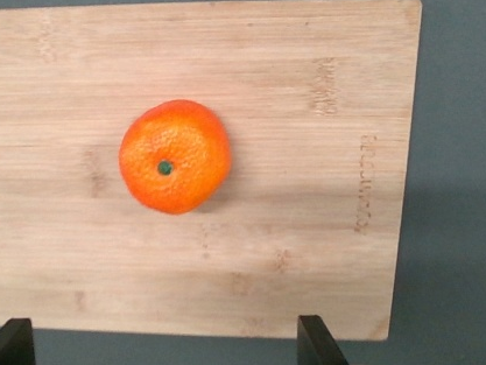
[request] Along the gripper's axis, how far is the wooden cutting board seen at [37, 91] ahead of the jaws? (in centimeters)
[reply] 15.4 cm more.
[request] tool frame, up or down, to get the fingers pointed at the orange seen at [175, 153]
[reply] In the tool frame, the vertical direction toward the orange seen at [175, 153] is up.
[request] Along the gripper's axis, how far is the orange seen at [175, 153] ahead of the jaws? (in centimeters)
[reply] 9.7 cm more.
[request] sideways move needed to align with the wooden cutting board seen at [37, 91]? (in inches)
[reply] For the wooden cutting board seen at [37, 91]: 3.9 in to the left.
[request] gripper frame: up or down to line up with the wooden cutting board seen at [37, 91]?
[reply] For pointing at the wooden cutting board seen at [37, 91], the required vertical shift in the gripper's frame is up.
